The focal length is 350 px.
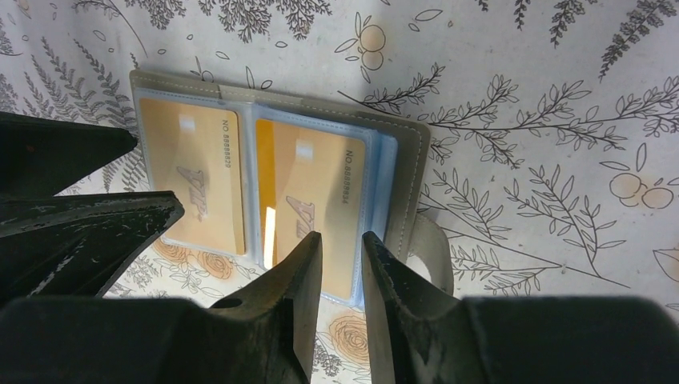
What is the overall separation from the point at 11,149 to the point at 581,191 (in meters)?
0.255

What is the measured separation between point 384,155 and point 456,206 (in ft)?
0.127

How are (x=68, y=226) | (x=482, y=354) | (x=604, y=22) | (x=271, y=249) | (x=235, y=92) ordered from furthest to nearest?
(x=271, y=249)
(x=235, y=92)
(x=68, y=226)
(x=604, y=22)
(x=482, y=354)

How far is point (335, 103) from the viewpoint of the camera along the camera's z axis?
0.149 m

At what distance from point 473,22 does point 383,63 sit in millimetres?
34

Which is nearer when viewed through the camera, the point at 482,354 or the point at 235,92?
the point at 482,354

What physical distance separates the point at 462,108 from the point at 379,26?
0.044 meters

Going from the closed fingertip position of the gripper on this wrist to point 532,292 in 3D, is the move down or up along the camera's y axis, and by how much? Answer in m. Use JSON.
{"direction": "down", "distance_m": 0.024}

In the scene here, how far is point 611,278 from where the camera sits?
135 mm

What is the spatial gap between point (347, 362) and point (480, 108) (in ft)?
0.564

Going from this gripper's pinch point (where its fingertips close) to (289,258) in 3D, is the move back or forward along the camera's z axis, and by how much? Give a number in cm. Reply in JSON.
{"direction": "back", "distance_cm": 4.1}

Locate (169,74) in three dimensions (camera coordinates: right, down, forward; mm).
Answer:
(-90, -63, 178)

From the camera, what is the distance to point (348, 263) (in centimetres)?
16.6

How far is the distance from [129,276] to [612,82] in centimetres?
32.8

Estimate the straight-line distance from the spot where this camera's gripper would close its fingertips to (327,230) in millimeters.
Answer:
15

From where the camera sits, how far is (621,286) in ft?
0.441

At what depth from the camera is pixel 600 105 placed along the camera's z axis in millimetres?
113

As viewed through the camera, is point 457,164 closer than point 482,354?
No

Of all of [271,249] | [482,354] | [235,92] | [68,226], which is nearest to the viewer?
[482,354]

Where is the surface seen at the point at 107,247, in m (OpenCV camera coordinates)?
(-0.102, 0.023, 0.150)

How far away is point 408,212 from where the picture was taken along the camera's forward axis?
0.509 ft

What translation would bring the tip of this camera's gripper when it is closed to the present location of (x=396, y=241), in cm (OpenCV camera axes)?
(2.6, 0.3, 1.2)

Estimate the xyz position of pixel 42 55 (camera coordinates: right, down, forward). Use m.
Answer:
(-0.185, -0.086, 0.210)

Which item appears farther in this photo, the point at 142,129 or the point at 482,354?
the point at 142,129

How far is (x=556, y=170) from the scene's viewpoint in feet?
0.415

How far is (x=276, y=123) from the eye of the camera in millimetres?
150

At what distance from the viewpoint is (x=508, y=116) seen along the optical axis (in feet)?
0.411
